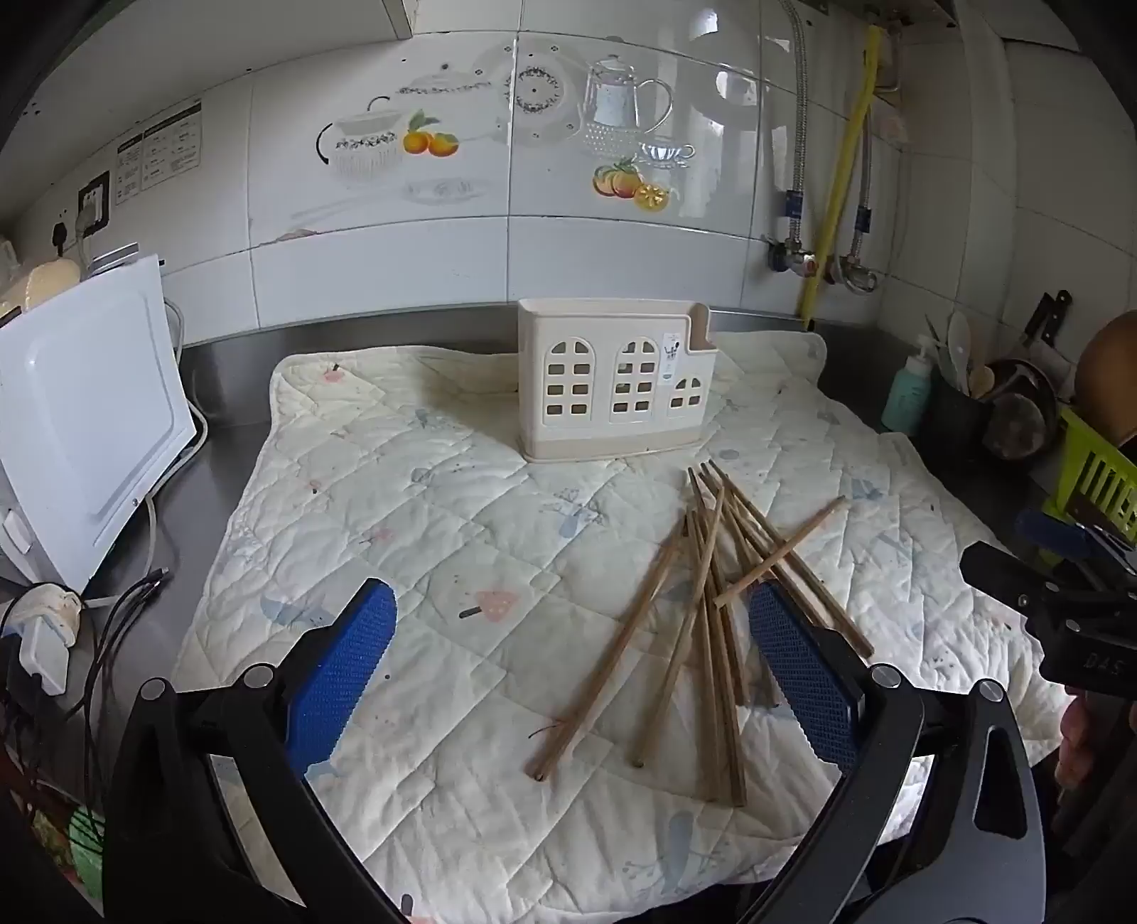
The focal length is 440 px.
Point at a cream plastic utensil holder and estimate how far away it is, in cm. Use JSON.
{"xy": [614, 379], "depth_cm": 38.8}
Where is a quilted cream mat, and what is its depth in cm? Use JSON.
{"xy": [426, 512], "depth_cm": 34.2}
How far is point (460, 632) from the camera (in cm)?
24.8
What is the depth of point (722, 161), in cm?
46.0
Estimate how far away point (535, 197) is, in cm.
45.0
